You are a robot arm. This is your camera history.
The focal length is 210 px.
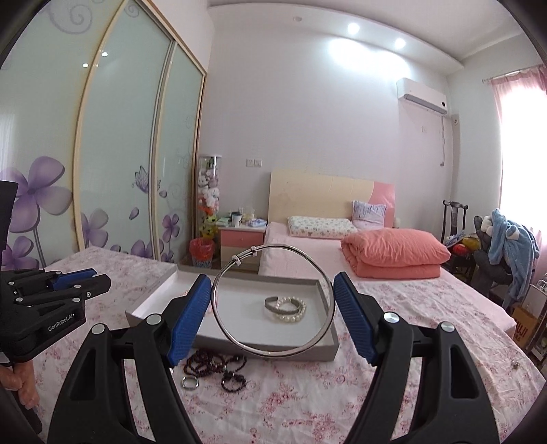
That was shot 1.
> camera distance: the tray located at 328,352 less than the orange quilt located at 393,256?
yes
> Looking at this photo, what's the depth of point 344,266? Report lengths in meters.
1.33
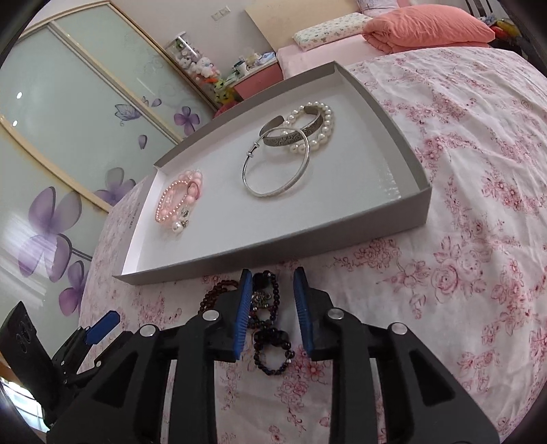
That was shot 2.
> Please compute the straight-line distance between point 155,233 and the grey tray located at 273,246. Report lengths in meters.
0.21
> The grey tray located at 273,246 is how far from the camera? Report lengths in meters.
0.11
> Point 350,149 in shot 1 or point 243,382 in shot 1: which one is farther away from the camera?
point 350,149 in shot 1
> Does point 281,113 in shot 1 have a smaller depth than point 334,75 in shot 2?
no
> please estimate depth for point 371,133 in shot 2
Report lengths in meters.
0.15
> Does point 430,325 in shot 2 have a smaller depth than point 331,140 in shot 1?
yes
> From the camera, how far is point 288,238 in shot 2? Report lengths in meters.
0.10
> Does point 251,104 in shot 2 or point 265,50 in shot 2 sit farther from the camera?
point 265,50 in shot 2
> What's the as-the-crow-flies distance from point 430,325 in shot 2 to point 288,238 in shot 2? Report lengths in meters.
0.09
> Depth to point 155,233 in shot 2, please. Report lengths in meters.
0.25
